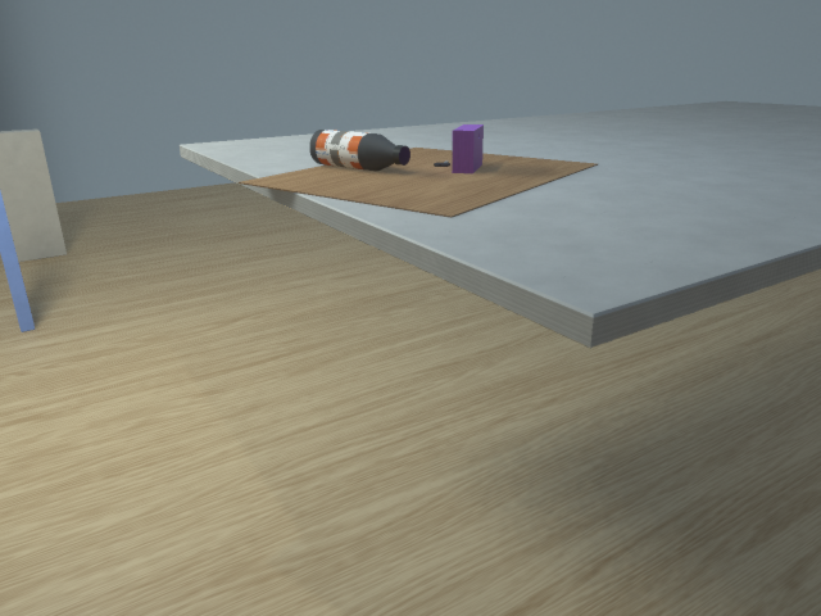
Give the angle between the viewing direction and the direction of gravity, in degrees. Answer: 68 deg
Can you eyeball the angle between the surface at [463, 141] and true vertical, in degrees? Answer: 0 deg
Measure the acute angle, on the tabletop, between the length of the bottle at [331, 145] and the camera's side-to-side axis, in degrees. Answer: 37 deg
